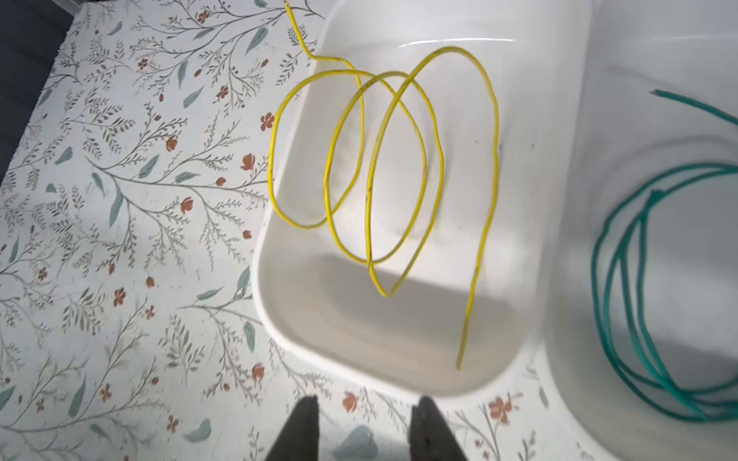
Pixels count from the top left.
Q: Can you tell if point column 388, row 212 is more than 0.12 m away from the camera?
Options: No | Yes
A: Yes
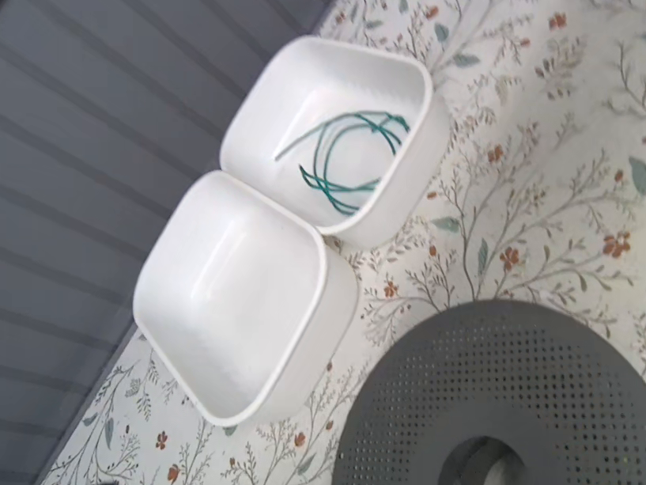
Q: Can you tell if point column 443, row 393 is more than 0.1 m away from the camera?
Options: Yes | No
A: Yes
